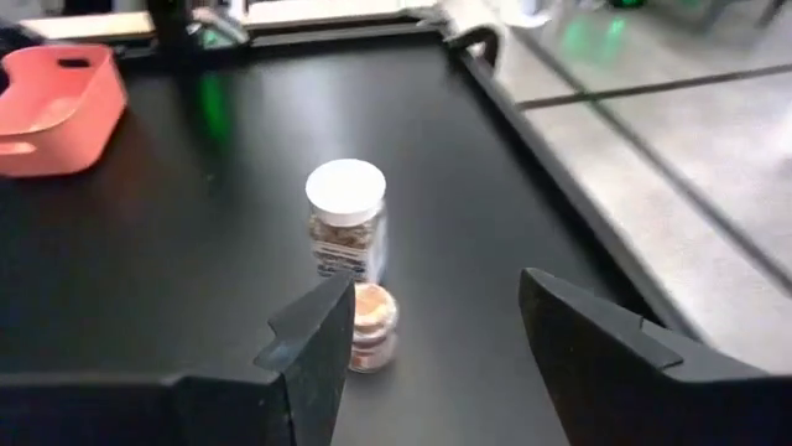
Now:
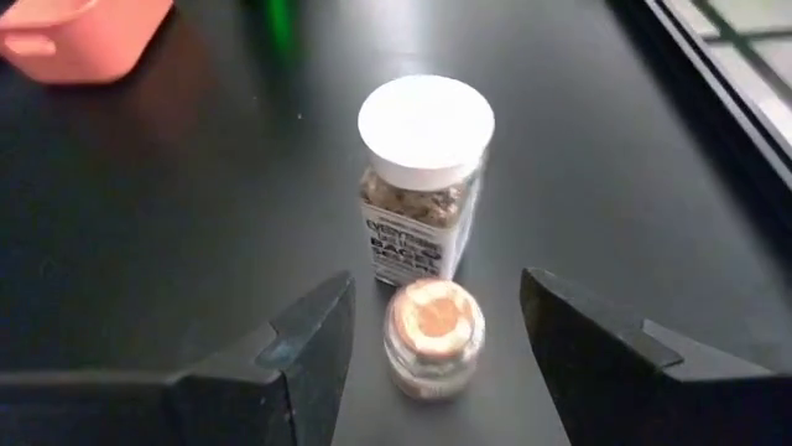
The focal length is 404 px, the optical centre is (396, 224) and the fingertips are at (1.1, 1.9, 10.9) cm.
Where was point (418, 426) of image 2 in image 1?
[363, 396]
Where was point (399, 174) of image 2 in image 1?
[333, 218]
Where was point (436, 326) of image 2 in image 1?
[364, 308]
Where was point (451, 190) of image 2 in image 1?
[364, 225]
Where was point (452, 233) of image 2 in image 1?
[369, 252]
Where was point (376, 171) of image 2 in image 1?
[319, 218]
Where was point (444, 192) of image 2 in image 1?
[361, 227]
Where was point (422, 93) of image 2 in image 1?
[341, 171]
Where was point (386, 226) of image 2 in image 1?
[326, 253]
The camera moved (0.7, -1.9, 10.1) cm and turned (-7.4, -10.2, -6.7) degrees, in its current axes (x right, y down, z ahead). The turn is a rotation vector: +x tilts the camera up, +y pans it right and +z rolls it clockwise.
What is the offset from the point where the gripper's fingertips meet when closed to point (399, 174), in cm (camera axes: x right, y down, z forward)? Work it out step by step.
Same point in image 1: (333, 218)
Lens distortion: small
With the camera's turn undone = (333, 218) rotated by (7.4, 10.2, 6.7) degrees = (409, 163)
Disparity in y = 163 − 174 = -11 px
Pixels from centre = 163 − 224 = -61 px
Depth = (focal length × move down − pixels from centre × move ahead) ÷ disparity = (404 × (-1.9) − (-61) × 10.1) ÷ (-11) = (-767.6 − (-616.1)) ÷ (-11) = -151.5 ÷ (-11) = 13.8 cm
Right of the camera = (x − centre x) × depth ÷ focal length = (399 − 396) × 13.8 ÷ 404 = 0.1 cm
Down from the camera = (y − centre y) × depth ÷ focal length = (174 − 224) × 13.8 ÷ 404 = -1.7 cm
Offset = (right, down, depth) − fingertips = (0.1, -1.7, 13.8) − (1.1, 1.9, 10.9) = (-1.0, -3.6, 2.9) cm
Between the fingers? no
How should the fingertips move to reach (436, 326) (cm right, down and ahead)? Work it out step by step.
Same point in image 1: (364, 308)
Lens distortion: small
With the camera's turn undone = (364, 308) rotated by (7.4, 10.2, 6.7) degrees = (430, 255)
Disparity in y = 255 − 326 = -71 px
Pixels from centre = 255 − 224 = 31 px
Depth = (focal length × move down − pixels from centre × move ahead) ÷ disparity = (404 × (-1.9) − 31 × 10.1) ÷ (-71) = (-767.6 − 313.1) ÷ (-71) = -1080.7 ÷ (-71) = 15.2 cm
Right of the camera = (x − centre x) × depth ÷ focal length = (436 − 396) × 15.2 ÷ 404 = 1.5 cm
Down from the camera = (y − centre y) × depth ÷ focal length = (326 − 224) × 15.2 ÷ 404 = 3.8 cm
Offset = (right, down, depth) − fingertips = (1.5, 3.8, 15.2) − (1.1, 1.9, 10.9) = (0.4, 1.9, 4.3) cm
Between the fingers? no
